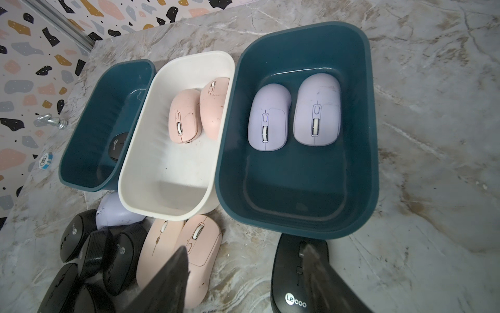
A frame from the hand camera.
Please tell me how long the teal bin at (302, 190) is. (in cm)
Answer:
Around 24.4 cm long.
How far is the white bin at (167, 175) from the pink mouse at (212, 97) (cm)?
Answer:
15.3 cm or so.
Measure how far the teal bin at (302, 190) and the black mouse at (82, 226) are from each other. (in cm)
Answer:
roughly 37.8 cm
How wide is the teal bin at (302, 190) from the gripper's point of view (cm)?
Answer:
16.3 cm, roughly.
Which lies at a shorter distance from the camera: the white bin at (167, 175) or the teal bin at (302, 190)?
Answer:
The closer one is the teal bin.
